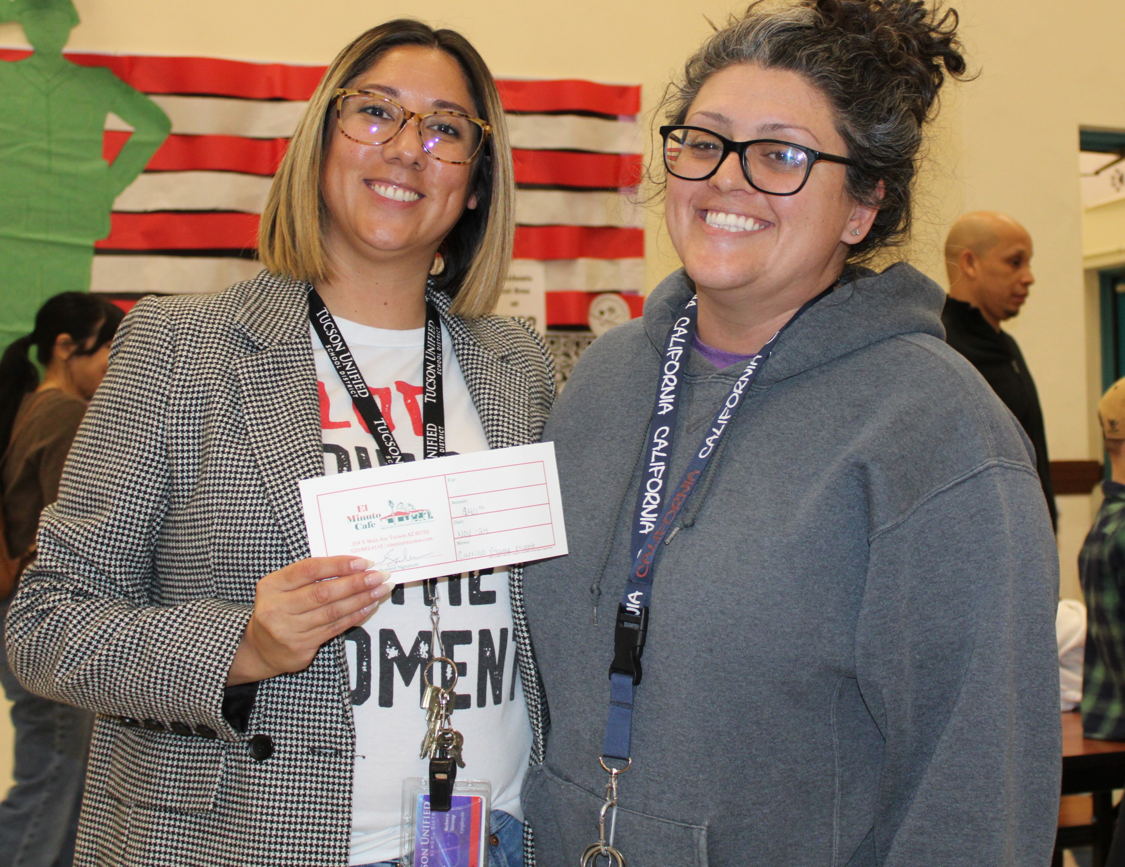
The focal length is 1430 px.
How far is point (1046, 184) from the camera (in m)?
2.94
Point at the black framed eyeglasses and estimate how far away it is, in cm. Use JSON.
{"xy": [753, 158], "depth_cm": 109.9}
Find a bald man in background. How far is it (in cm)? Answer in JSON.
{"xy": [987, 307], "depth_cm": 262.2}
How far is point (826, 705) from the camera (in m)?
1.06
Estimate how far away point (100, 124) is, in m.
2.36
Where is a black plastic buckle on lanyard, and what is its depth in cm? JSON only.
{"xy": [629, 642], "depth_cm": 107.1}
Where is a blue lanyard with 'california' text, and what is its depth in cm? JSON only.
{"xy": [663, 513], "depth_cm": 110.4}
